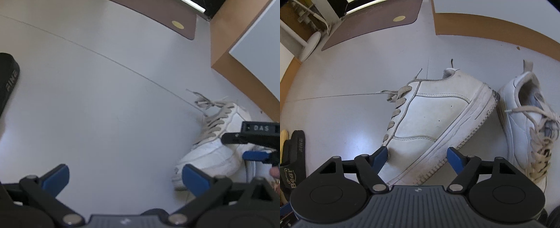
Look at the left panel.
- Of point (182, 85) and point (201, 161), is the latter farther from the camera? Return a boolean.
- False
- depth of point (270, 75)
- Point (270, 75) sits about 48.4 cm away.
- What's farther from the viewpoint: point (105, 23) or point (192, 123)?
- Point (105, 23), I'd say.
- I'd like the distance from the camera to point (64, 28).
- The depth is 41.8 cm.
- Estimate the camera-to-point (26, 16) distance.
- Maybe 39.7 cm.
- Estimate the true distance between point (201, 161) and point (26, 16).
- 58.5 cm or so.
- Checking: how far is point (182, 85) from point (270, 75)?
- My estimate is 34.2 cm.
